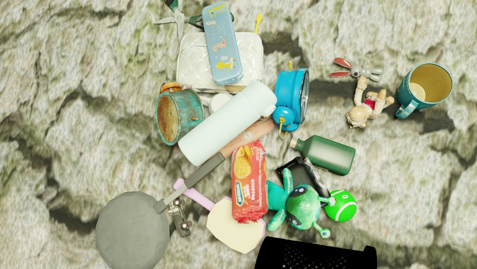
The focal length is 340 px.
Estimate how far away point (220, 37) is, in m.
0.701
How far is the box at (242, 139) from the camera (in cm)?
75.9
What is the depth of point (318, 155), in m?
0.699
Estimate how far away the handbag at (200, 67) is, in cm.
76.8
